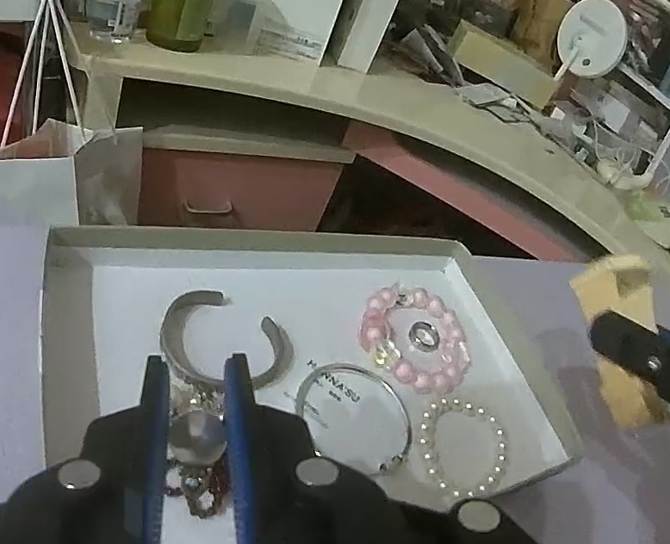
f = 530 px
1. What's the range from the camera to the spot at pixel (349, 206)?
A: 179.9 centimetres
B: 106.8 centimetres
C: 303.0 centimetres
B
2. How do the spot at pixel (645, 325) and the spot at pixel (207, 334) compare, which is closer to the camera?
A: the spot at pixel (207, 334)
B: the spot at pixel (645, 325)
B
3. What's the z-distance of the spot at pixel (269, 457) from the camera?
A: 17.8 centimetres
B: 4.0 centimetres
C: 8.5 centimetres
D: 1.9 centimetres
C
